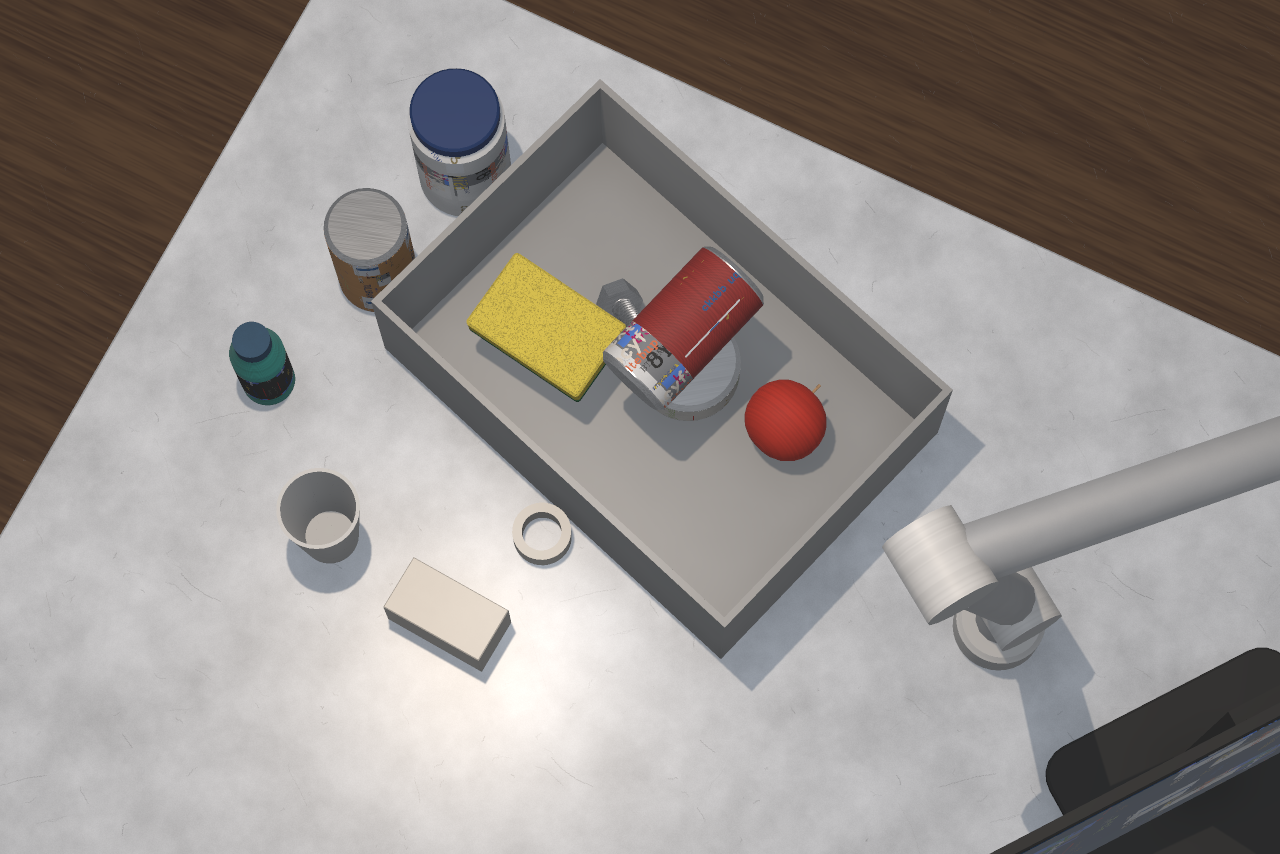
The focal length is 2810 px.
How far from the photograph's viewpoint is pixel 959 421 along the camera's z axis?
90.66 inches

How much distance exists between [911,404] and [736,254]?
0.635 feet

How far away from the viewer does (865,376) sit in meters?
2.311

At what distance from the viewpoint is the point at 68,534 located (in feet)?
7.476

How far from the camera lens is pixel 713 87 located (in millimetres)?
3153

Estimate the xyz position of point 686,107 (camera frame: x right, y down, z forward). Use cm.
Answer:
(3.9, -27.1, 238.1)

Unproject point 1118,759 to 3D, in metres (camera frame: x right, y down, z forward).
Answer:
(0.377, 0.262, 2.214)

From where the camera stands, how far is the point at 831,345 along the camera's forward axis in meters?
2.317

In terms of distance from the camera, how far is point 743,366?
7.590 ft

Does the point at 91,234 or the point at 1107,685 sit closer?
the point at 1107,685

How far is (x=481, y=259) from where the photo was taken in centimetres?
233.6

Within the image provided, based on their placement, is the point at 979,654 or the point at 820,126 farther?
the point at 820,126

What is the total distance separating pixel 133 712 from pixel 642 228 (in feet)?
1.887

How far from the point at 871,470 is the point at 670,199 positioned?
12.78 inches

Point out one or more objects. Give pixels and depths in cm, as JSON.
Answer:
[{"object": "bottle", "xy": [261, 364], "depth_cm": 222.6}, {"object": "box", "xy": [447, 614], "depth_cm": 221.2}]

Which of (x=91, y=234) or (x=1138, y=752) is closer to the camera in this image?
(x=1138, y=752)

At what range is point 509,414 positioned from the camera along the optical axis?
2.303 m

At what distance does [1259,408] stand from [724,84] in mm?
1014
